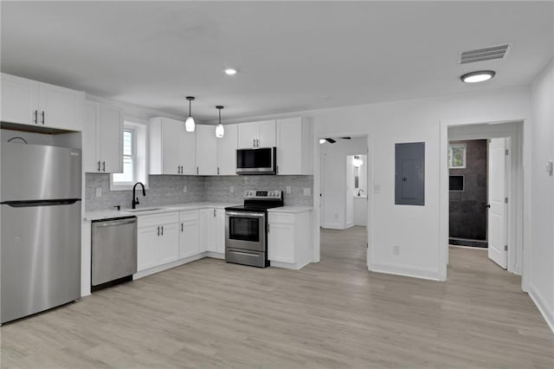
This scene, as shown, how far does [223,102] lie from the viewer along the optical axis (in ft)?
15.4

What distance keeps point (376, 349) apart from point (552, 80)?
2.94m

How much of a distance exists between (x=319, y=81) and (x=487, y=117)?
2.21 meters

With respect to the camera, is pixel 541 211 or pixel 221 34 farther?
pixel 541 211

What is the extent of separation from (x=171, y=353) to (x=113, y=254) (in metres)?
1.96

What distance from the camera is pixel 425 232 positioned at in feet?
14.5

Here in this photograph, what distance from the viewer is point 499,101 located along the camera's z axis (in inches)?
157

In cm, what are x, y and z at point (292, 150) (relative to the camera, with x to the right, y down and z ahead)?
(24, -54, 511)

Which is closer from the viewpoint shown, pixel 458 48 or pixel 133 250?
pixel 458 48

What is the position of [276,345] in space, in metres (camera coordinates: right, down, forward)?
(0.00, 1.31, 2.61)

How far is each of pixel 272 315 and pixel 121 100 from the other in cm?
366

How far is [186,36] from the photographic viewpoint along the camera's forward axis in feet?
8.43

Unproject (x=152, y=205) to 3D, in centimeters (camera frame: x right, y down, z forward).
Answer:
(-204, 35, 527)

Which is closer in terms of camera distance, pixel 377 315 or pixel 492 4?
pixel 492 4

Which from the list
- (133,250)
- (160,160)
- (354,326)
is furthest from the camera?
(160,160)

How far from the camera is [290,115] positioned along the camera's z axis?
546cm

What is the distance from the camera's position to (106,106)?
421 centimetres

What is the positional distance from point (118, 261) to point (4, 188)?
1506 mm

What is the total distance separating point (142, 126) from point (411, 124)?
4.08 metres

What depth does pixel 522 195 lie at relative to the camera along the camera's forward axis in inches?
173

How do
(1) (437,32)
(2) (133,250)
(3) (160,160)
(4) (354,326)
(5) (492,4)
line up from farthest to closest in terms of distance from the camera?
(3) (160,160)
(2) (133,250)
(4) (354,326)
(1) (437,32)
(5) (492,4)

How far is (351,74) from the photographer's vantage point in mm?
3475

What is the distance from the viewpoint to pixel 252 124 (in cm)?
540
